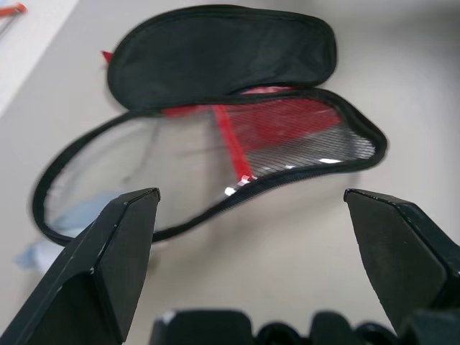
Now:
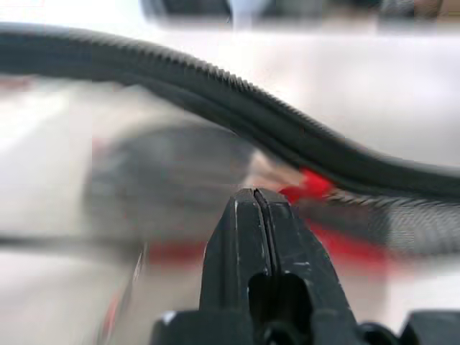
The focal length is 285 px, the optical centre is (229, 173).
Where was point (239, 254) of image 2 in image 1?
on the gripper
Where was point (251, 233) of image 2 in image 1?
on the gripper
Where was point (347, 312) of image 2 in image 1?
on the gripper
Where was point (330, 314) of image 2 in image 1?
on the gripper
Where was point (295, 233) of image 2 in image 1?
on the gripper
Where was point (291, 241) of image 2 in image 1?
on the gripper
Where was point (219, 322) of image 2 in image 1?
on the gripper
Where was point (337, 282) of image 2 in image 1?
on the gripper
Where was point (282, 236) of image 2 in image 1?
on the gripper
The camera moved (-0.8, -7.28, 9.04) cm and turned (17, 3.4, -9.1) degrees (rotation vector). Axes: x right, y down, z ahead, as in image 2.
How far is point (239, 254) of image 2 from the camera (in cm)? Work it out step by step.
Same point in image 1: it moves with the camera, so can't triangulate
Depth ~ 6.3 cm
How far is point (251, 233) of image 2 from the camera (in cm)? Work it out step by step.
Same point in image 1: it moves with the camera, so can't triangulate
Depth ~ 6.8 cm
